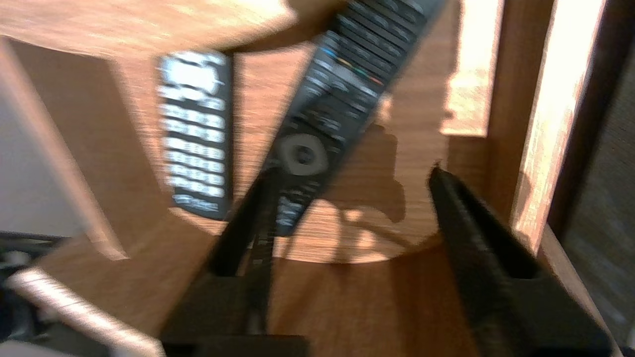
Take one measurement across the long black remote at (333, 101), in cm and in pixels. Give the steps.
Real size ≈ 4.6 cm
Opposite edges: (301, 81), (368, 123)
Size in the image = √((368 − 301)² + (123 − 81)²) = 79 px
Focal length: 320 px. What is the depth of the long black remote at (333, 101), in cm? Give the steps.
Distance from the camera = focal length × real size / size in the image = 320 × 4.6 / 79 = 18.6 cm
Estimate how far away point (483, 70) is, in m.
0.170
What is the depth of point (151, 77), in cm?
21.9
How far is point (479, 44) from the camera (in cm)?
16.5
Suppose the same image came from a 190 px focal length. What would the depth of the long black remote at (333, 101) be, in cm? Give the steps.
Distance from the camera = focal length × real size / size in the image = 190 × 4.6 / 79 = 11.1 cm
